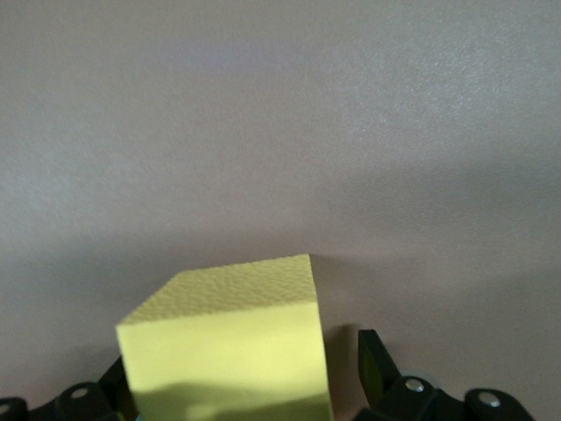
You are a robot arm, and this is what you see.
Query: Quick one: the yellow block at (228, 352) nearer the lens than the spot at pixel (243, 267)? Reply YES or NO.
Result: YES
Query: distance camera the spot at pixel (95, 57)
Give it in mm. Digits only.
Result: 151
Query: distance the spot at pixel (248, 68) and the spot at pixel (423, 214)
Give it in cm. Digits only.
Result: 10.1
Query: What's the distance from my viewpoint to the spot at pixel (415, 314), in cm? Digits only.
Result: 15.6
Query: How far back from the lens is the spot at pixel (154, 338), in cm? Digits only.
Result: 9.6
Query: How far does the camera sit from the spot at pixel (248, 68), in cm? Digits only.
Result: 14.9
